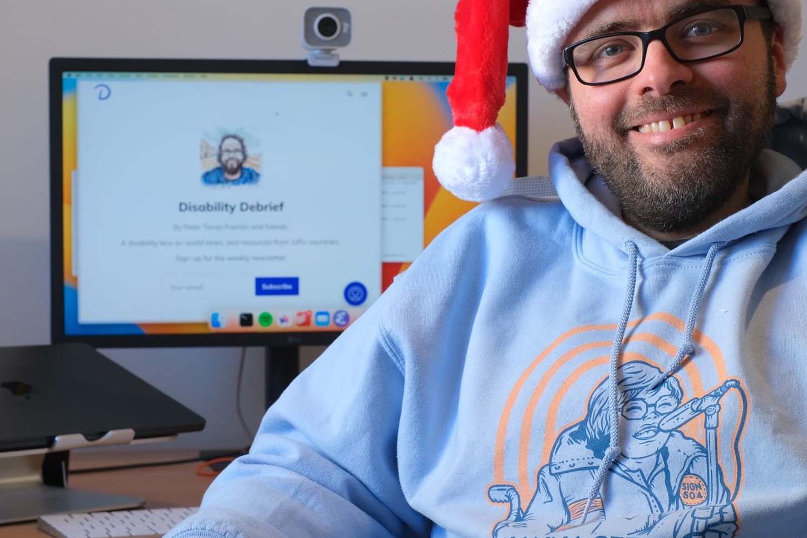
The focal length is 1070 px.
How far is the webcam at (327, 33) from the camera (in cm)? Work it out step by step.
Edge pixels: (327, 7), (327, 66)
Physical size ≈ 8.6 cm
Size in the image = 66 − 7 = 59 px
Distance from the camera = focal length × physical size ÷ size in the image = 1070 × 8.6 ÷ 59 = 156.0 cm
